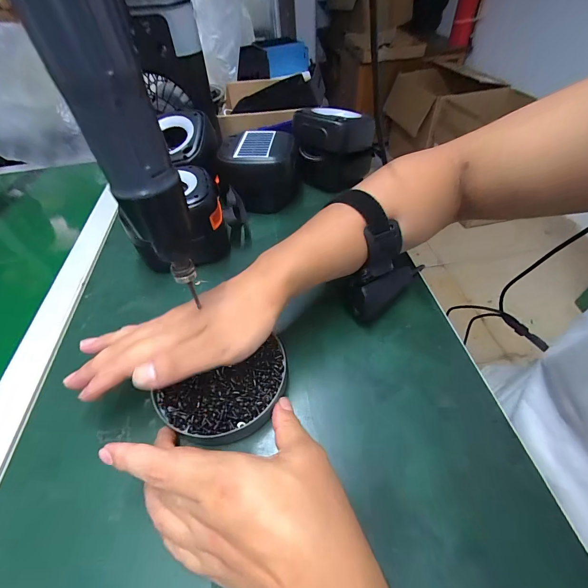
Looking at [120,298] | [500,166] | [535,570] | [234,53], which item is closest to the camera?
[535,570]

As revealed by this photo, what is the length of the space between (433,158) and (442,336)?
6.57 inches

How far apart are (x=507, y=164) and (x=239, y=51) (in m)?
0.802

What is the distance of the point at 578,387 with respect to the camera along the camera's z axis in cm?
23.5

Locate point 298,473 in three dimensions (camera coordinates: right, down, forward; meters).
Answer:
(0.003, 0.106, 0.184)

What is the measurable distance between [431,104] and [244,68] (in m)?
1.282

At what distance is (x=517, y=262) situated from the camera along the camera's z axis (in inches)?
45.52

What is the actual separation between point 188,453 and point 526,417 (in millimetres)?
293

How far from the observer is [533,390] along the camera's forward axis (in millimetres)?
283

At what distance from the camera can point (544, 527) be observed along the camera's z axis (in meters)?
0.198

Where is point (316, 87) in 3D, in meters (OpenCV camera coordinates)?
(0.042, -0.384, 0.577)

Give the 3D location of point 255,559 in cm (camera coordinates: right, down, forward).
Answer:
(-2.0, 13.9, 16.3)

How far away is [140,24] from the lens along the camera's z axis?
383mm

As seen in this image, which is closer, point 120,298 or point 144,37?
point 120,298

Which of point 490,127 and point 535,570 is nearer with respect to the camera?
point 535,570

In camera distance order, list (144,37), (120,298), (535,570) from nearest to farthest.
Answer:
1. (535,570)
2. (120,298)
3. (144,37)

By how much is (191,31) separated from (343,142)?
0.826 feet

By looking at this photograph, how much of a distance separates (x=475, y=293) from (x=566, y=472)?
1.138 metres

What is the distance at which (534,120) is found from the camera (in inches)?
9.29

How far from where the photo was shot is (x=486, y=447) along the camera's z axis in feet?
0.774

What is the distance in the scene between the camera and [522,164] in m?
0.248

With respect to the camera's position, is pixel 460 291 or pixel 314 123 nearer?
pixel 314 123

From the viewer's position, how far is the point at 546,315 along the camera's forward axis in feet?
4.113
